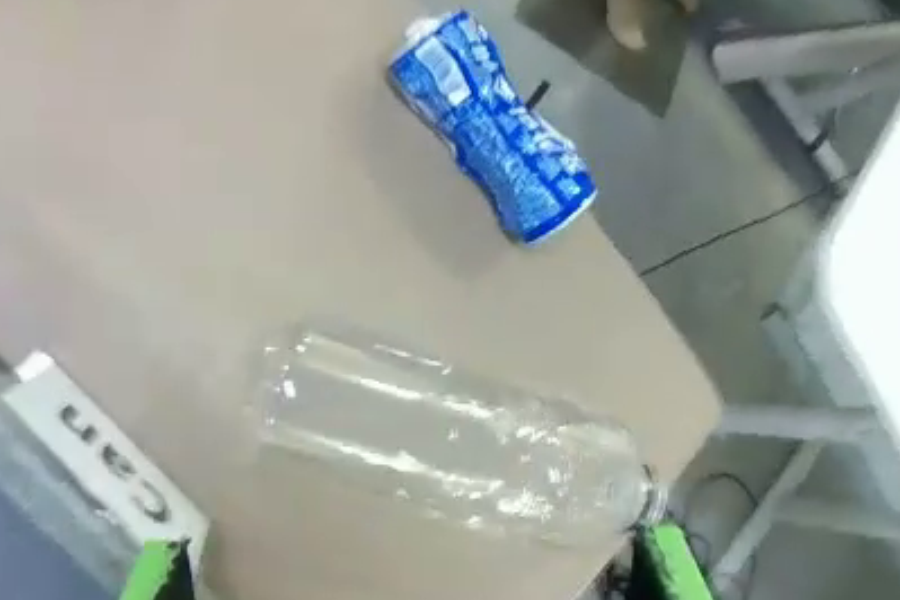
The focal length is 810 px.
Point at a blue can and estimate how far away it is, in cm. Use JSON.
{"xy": [450, 75], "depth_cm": 40.3}
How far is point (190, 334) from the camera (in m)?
0.393
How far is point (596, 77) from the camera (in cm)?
153.9
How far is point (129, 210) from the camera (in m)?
0.387
